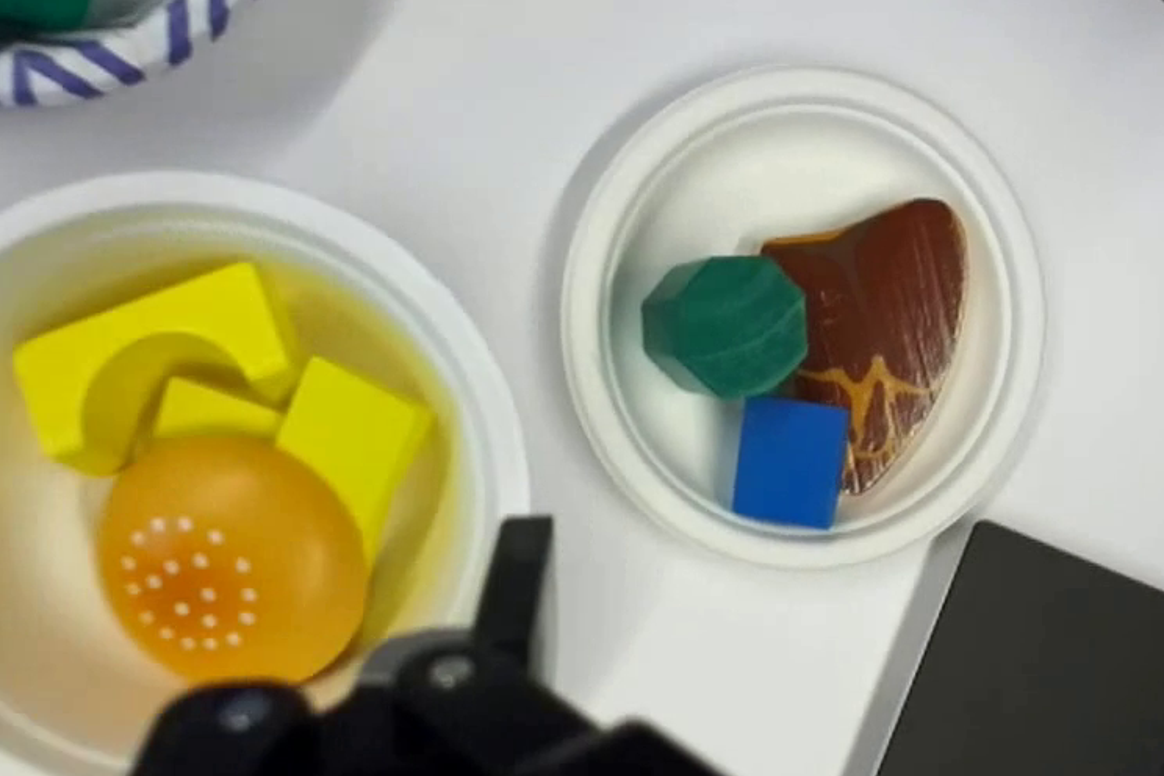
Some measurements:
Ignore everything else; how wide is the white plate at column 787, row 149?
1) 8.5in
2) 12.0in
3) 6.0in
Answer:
3
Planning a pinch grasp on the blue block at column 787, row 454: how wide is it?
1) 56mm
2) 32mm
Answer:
2
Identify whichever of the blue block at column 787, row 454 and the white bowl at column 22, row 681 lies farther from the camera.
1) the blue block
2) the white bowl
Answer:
1
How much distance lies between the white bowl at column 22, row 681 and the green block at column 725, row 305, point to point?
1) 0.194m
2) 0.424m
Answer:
1
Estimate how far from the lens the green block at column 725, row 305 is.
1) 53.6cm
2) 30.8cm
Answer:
2
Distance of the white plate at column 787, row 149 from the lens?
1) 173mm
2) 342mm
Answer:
2
